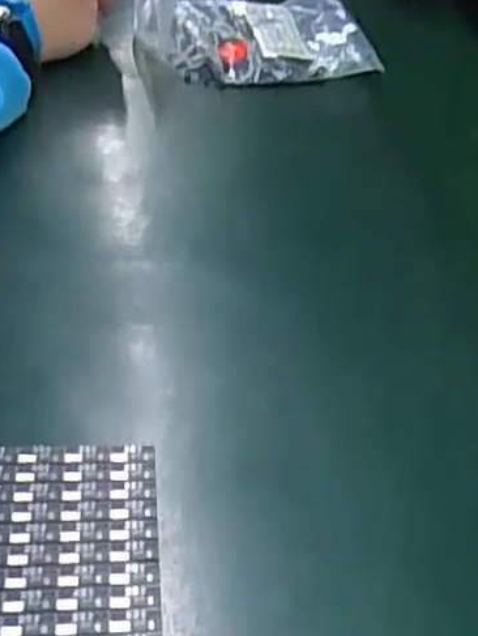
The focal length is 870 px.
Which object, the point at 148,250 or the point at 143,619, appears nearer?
the point at 143,619

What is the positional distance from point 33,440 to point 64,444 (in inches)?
0.56

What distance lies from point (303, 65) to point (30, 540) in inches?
17.69

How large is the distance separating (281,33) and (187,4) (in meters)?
0.085

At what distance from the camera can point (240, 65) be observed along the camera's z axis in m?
0.651

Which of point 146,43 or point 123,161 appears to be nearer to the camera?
point 123,161

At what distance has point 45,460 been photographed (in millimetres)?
373

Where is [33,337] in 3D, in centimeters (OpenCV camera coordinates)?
(-10.7, 1.0, 45.1)

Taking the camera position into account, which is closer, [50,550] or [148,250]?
[50,550]

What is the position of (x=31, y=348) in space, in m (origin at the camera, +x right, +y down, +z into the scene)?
(-0.106, 0.015, 0.445)

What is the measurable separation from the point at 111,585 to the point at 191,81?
1.370 feet

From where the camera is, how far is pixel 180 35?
0.666m

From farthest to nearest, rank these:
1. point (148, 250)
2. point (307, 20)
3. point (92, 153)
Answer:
point (307, 20) → point (92, 153) → point (148, 250)

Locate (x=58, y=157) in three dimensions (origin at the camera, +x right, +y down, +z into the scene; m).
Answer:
(-0.112, -0.100, 0.543)

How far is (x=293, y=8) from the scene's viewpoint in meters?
0.757

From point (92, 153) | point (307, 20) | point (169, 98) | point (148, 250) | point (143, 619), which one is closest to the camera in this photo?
point (143, 619)

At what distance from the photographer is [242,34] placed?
69.1 cm

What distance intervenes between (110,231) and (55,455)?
17.8cm

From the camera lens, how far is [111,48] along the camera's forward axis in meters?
0.676

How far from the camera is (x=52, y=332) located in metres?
0.449

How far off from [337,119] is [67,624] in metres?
0.473

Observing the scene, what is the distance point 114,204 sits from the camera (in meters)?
0.522

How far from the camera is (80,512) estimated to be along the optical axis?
0.357 m
